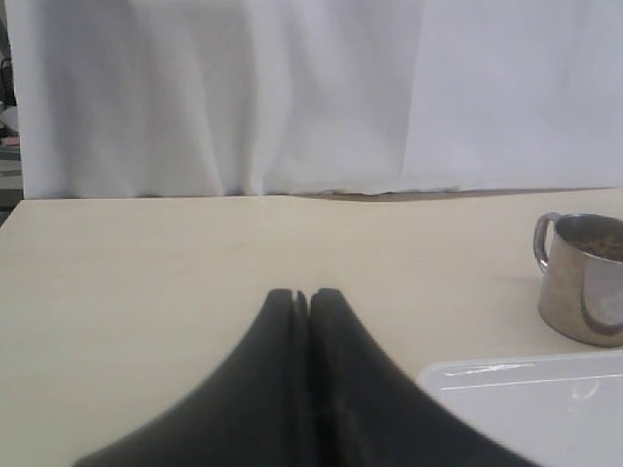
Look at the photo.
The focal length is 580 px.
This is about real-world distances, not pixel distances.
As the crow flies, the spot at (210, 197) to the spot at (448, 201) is 287 millimetres.
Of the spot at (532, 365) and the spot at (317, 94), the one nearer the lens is the spot at (532, 365).
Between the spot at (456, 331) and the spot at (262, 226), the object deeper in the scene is the spot at (262, 226).
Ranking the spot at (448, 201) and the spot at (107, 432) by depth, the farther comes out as the spot at (448, 201).
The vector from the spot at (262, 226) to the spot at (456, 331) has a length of 247 millimetres.
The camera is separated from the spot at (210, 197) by 695 millimetres.
